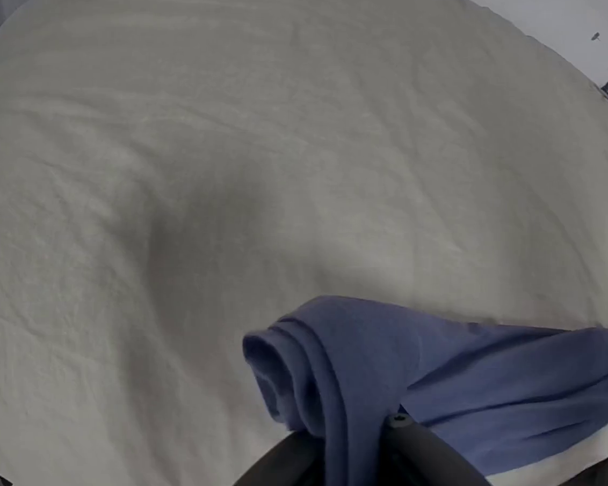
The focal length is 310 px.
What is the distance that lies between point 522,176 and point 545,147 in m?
0.125

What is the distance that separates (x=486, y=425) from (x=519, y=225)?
22.1cm

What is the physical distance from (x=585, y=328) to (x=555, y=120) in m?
0.408

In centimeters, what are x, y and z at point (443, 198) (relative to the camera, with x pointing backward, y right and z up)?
(-26.8, 13.1, 4.5)

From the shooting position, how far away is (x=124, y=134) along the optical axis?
0.225m

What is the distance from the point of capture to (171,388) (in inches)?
6.58

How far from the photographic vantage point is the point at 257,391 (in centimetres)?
17.8

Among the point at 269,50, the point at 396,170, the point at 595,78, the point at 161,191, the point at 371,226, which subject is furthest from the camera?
the point at 595,78

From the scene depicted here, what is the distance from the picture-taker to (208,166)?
0.752ft

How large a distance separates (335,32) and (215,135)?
232mm

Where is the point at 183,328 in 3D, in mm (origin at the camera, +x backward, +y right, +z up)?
(-184, -79, -53)

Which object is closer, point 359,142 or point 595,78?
point 359,142

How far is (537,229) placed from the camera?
28.8cm

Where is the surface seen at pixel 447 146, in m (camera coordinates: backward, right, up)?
(-0.297, 0.151, 0.109)

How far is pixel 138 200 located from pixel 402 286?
0.689ft

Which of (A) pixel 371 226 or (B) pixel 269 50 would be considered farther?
(B) pixel 269 50

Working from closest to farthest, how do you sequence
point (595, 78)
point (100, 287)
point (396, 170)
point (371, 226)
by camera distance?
point (100, 287)
point (371, 226)
point (396, 170)
point (595, 78)

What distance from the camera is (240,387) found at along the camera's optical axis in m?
0.177

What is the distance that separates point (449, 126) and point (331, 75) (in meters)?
0.147

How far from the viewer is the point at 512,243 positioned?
0.271 m

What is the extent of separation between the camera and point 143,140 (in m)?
0.226

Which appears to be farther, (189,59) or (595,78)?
(595,78)

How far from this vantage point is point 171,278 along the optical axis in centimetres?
19.4
